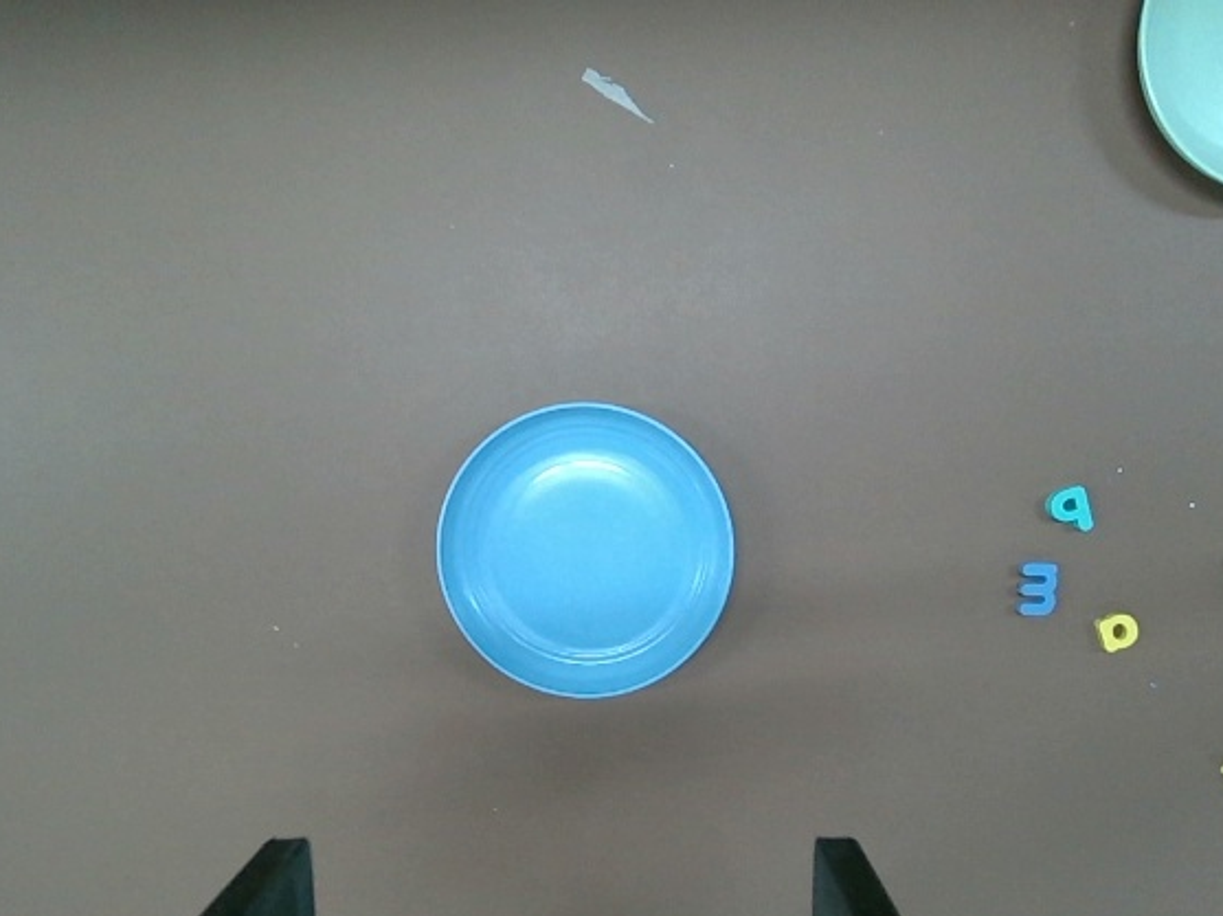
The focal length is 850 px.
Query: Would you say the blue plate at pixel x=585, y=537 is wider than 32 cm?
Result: no
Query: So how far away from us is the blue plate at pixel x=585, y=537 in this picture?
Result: around 57.5 cm
